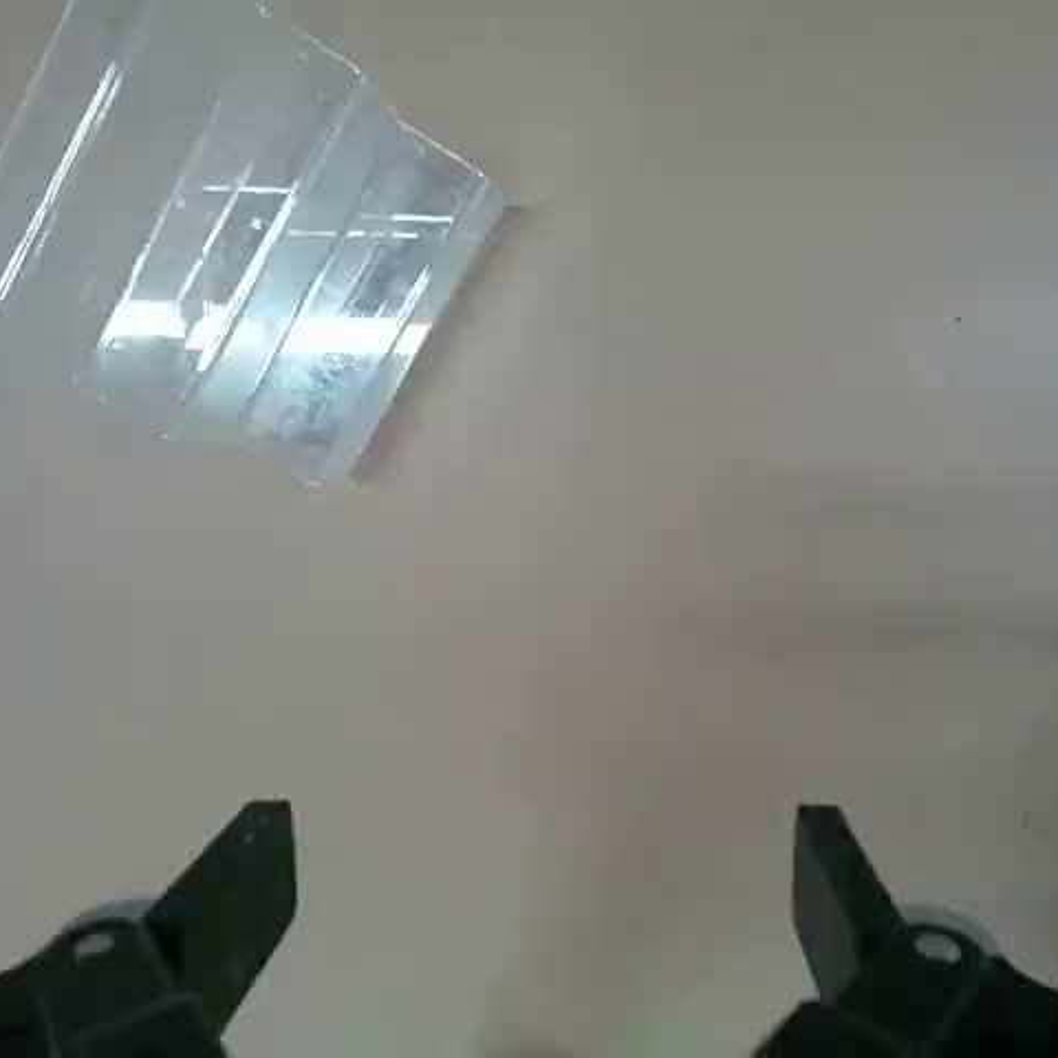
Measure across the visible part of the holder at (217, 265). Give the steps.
Actual size ~ 30.6 cm
Opposite edges: (5, 139), (426, 341)
Size in the image = sqrt((426 - 5)**2 + (341 - 139)**2) = 467 px
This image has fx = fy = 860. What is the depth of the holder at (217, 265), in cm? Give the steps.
Distance from the camera = focal length * actual size / size in the image = 860 * 30.6 / 467 = 56.4 cm
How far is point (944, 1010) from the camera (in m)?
0.085
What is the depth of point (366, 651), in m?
0.662
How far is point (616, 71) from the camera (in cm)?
59.2
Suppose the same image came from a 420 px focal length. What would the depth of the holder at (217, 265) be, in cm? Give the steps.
Distance from the camera = focal length * actual size / size in the image = 420 * 30.6 / 467 = 27.5 cm
